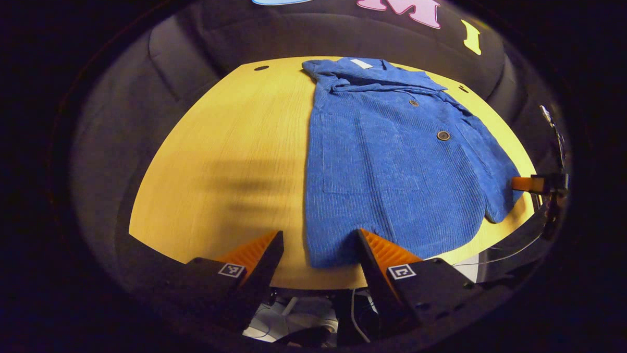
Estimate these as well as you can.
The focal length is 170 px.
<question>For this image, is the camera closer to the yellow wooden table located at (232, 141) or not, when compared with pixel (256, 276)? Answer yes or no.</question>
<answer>no</answer>
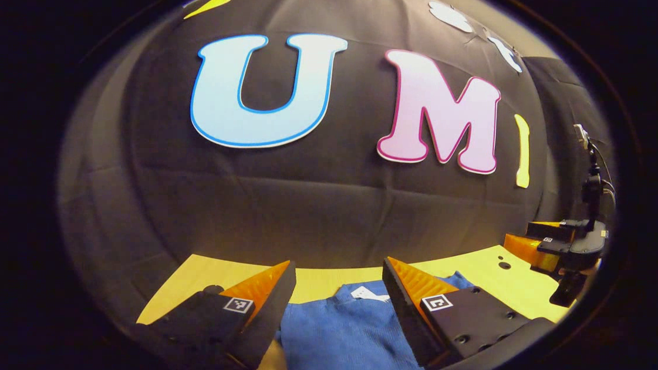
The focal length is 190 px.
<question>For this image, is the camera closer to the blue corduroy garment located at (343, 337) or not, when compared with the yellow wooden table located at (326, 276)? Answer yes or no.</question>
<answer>yes</answer>
